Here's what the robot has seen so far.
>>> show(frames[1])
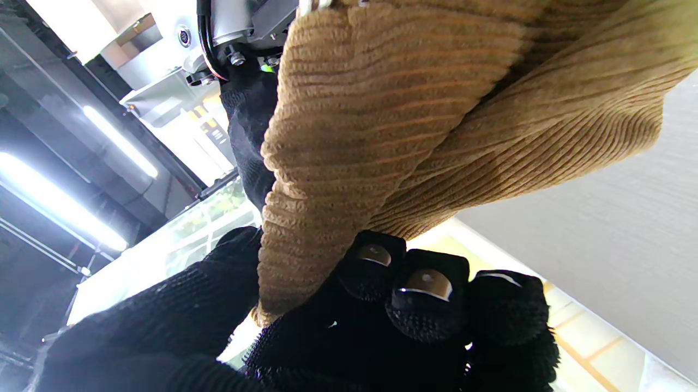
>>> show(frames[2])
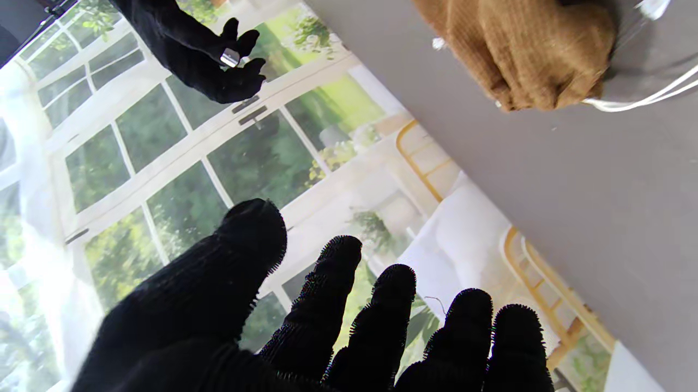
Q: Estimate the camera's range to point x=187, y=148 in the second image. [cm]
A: 69
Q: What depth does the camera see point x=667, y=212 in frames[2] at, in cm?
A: 23
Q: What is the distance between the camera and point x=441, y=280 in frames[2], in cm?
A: 53
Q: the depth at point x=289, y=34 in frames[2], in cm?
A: 74
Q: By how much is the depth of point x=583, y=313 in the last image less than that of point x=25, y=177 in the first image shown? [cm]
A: 207
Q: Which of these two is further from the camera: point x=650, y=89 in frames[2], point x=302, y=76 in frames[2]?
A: point x=302, y=76 in frames[2]
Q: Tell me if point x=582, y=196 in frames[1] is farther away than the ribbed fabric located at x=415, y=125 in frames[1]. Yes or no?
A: Yes.
